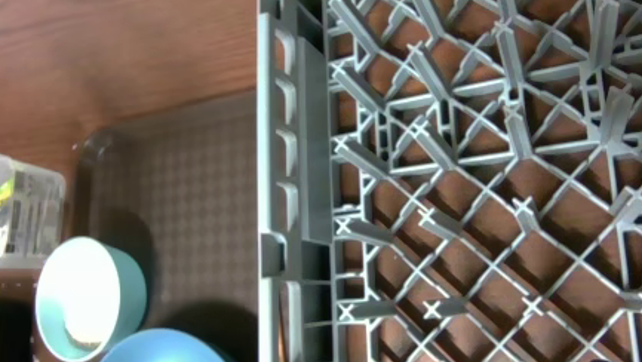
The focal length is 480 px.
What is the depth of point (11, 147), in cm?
62.6
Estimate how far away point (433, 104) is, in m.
0.364
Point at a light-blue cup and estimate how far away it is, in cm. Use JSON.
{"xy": [91, 288], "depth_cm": 49.8}
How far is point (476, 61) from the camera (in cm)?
35.8
